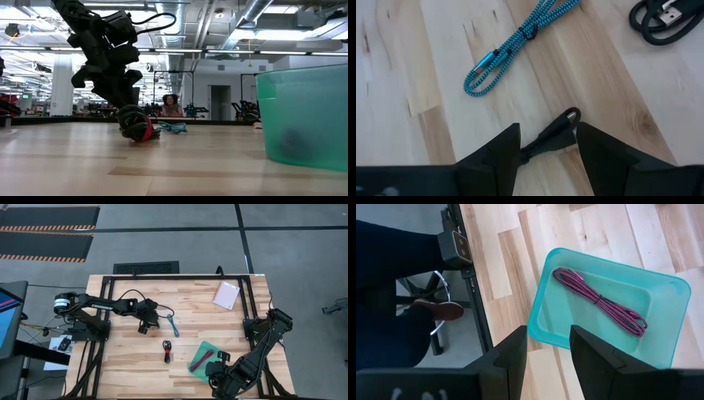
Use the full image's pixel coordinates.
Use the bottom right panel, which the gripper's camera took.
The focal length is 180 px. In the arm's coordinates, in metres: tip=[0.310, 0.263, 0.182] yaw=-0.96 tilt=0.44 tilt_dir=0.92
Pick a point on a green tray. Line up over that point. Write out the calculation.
Green tray: at (660, 290)
Spot straight below the gripper: (554, 319)
Error right in the picture ~ 0.159 m
Error up in the picture ~ 0.045 m
Picture right, in the arm's axes = (cos(yaw), sin(yaw)) = (cos(-0.96), sin(-0.96)) = (0.574, -0.819)
Picture up, in the arm's axes = (-sin(yaw), cos(yaw)) = (0.819, 0.574)
Move = error right * picture right + error up * picture up = 0.159 * (0.574, -0.819) + 0.045 * (0.819, 0.574) = (0.128, -0.104) m
Target = tip + move = (0.310, 0.263) + (0.128, -0.104) = (0.438, 0.159) m
Distance to move = sqrt(0.128**2 + (-0.104)**2) = 0.165 m
Lined up already (within 0.02 m)? 0.165 >= 0.02, so no
